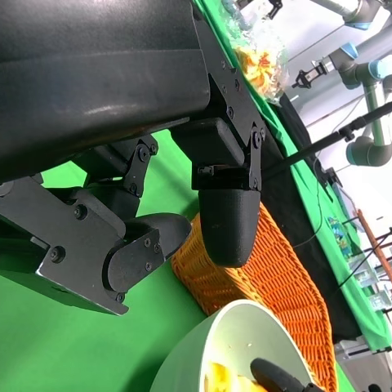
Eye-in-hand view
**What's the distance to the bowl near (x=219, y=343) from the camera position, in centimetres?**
about 32.7 centimetres

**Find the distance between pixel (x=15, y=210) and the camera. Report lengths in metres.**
about 0.069 metres

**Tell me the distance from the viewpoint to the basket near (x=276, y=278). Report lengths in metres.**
about 0.489 metres

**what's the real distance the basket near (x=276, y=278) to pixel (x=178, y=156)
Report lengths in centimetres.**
about 24.8 centimetres

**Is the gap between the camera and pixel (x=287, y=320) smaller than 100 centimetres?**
yes

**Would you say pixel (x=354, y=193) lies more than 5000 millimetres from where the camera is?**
no

